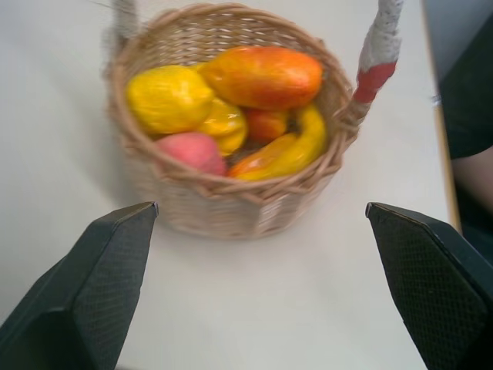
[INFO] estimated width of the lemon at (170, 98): 6.6 cm
